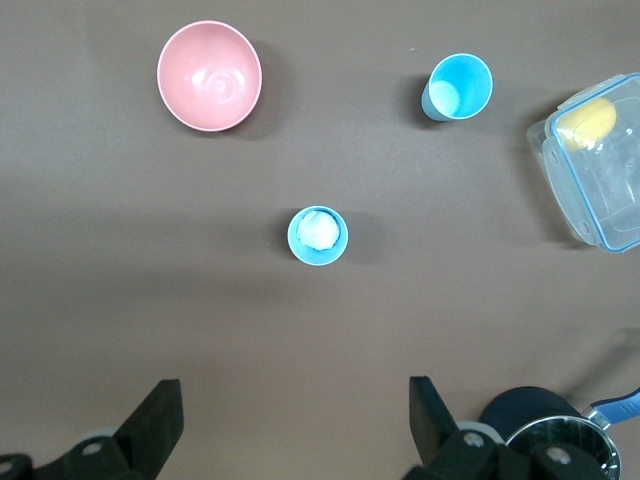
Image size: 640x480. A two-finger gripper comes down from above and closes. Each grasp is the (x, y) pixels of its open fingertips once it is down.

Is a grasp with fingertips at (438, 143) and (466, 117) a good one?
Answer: No

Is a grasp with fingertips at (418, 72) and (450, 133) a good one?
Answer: No

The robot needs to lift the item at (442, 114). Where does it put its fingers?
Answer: [[421, 112], [438, 100]]

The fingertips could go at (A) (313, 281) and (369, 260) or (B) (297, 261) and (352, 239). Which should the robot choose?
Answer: B

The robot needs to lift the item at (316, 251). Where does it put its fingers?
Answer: [[291, 213], [349, 237]]

